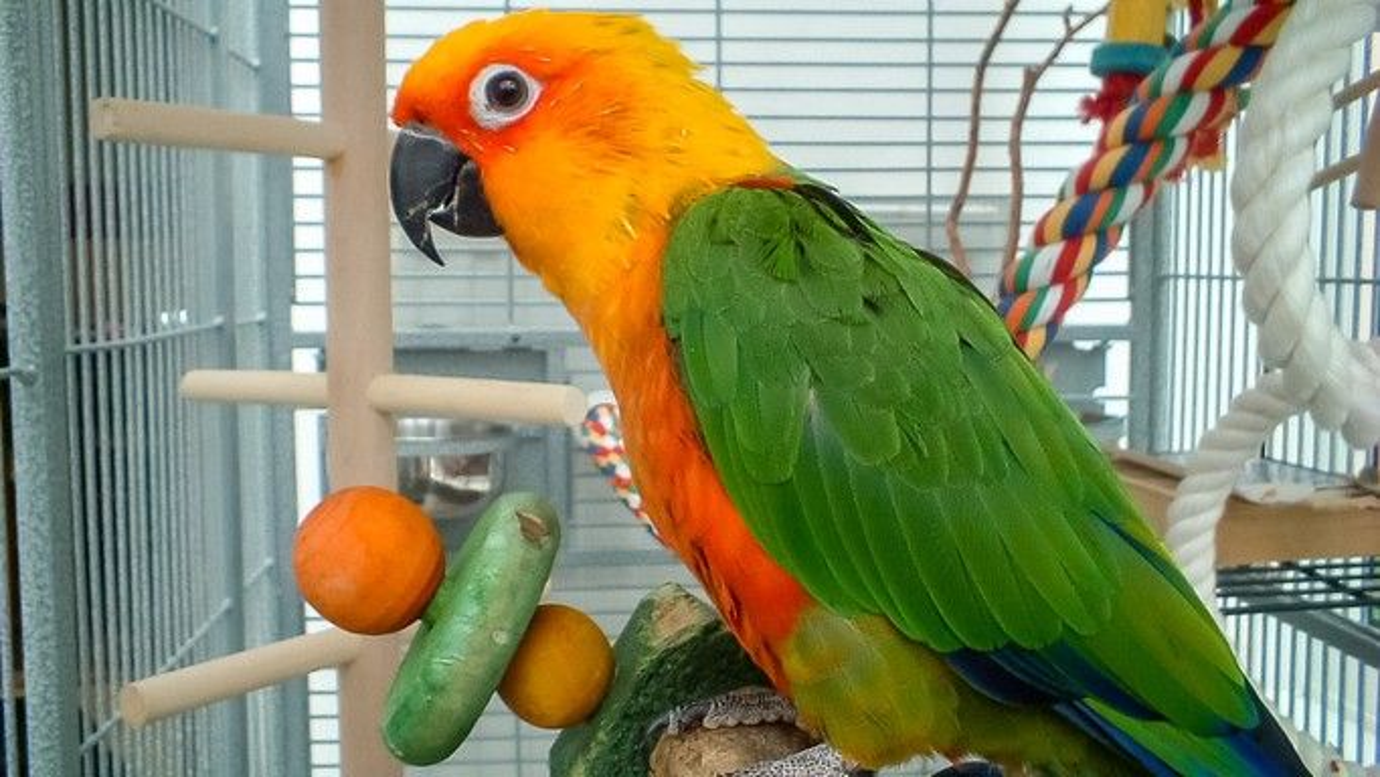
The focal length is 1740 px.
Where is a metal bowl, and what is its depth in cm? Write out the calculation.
Position in the image: (452, 464)
Edges: (399, 462), (502, 466)
Apparent size = sqrt((502 - 399)**2 + (466 - 462)**2) = 103 px
Physical size ~ 5.0 cm
Depth = focal length * physical size / apparent size = 1740 * 5.0 / 103 = 84.5 cm
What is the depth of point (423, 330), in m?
0.88
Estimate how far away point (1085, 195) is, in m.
0.42
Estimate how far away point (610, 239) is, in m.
0.45
